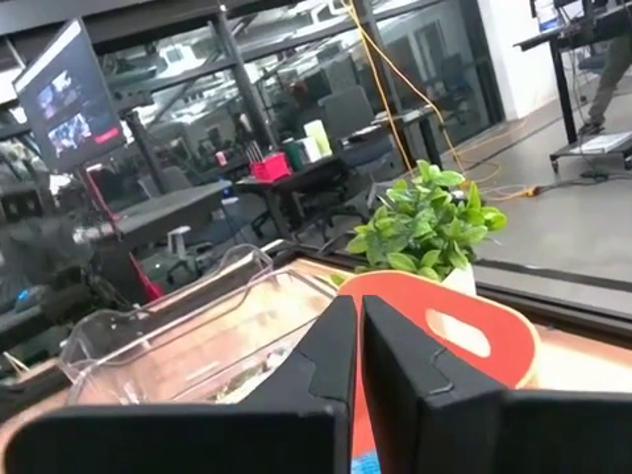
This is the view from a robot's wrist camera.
Given pixel (28, 90) and pixel (48, 421), the farther one from the lens is pixel (28, 90).
Straight-line distance, pixel (371, 165) to pixel (48, 421): 9.0 ft.
From the viewpoint of this photo, pixel (545, 254) is 7.4 ft away.
Seen from the camera, pixel (569, 329) lies at a depth of 1.3 ft.
